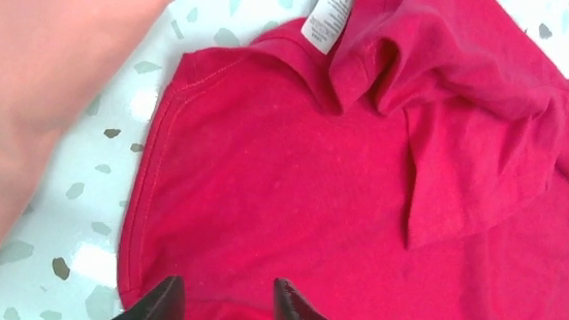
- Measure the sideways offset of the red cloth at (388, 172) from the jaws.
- 0.117 m right
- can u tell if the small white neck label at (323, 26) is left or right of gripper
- right
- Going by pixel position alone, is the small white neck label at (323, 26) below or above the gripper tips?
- above
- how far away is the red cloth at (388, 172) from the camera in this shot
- 0.310 m
